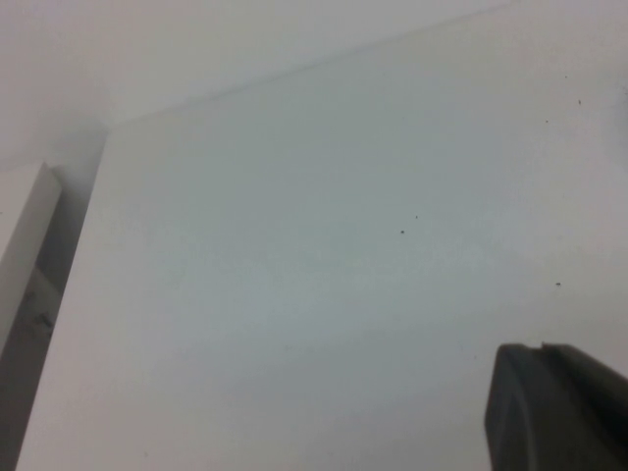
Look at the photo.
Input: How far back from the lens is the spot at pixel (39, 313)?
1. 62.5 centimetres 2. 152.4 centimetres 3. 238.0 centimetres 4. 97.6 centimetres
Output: 1.
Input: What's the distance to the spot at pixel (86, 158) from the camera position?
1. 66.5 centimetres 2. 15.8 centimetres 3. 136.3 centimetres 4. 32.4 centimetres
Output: 1.
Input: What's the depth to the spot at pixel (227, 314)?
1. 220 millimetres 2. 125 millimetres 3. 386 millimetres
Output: 3.
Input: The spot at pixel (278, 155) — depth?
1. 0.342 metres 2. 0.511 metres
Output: 2.
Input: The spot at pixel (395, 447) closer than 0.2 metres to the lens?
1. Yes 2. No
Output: 2.
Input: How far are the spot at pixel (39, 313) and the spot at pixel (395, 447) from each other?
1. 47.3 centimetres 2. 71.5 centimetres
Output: 1.
